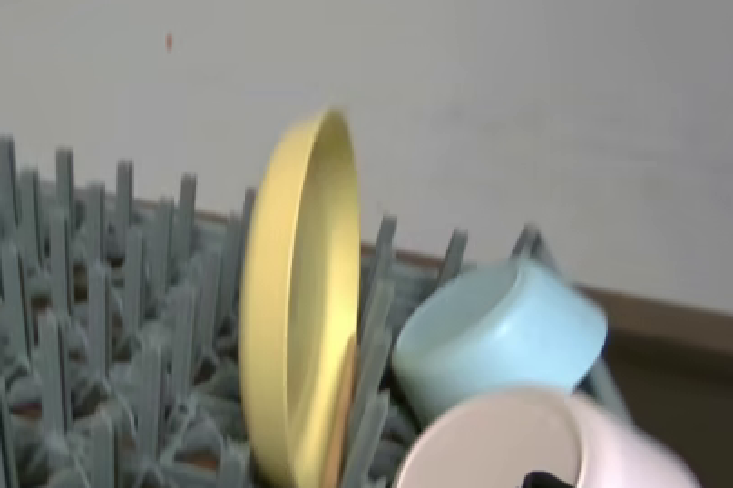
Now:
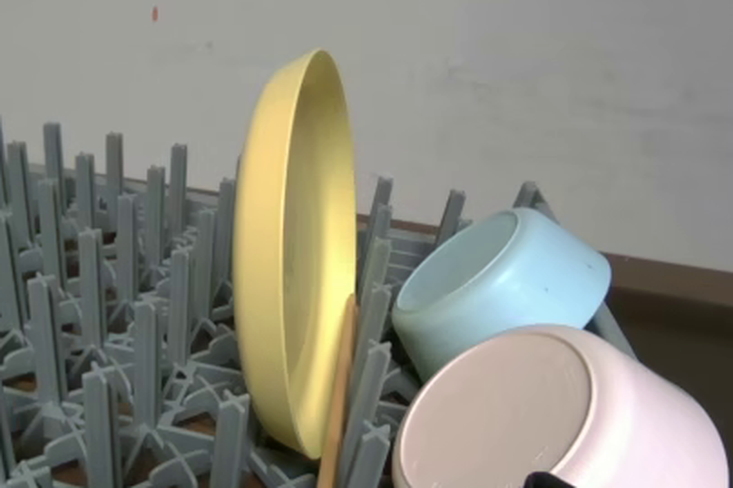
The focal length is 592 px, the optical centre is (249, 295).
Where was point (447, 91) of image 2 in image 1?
[453, 129]
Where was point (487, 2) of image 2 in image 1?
[494, 45]
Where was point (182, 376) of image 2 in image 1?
[184, 409]
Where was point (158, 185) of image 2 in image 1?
[167, 217]
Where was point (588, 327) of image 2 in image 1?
[582, 385]
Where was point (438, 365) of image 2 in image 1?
[435, 411]
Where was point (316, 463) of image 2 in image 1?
out of view
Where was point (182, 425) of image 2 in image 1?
[183, 459]
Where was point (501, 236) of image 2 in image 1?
[501, 287]
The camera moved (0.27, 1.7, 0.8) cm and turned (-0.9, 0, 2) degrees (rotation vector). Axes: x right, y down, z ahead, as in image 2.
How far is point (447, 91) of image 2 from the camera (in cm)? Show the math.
In image 1: (453, 129)
Lens distortion: small
Without the rotation = (453, 129) rotated by (0.9, 0, -2) degrees = (448, 112)
Parallax in y = 112 - 91 = 21 px
Pixels from centre = 112 - 295 = -183 px
Depth = (focal length * move down - pixels from centre * move ahead) / parallax = (592 * 1.7 - (-183) * 0.8) / 21 = (1006.4 - (-146.4)) / 21 = 1152.8 / 21 = 54.9 cm
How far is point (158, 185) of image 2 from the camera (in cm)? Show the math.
In image 1: (167, 217)
Lens distortion: small
Without the rotation = (167, 217) rotated by (0.9, 0, -2) degrees = (164, 210)
Parallax in y = 210 - 185 = 25 px
Pixels from centre = 210 - 295 = -85 px
Depth = (focal length * move down - pixels from centre * move ahead) / parallax = (592 * 1.7 - (-85) * 0.8) / 25 = (1006.4 - (-68)) / 25 = 1074.4 / 25 = 43.0 cm
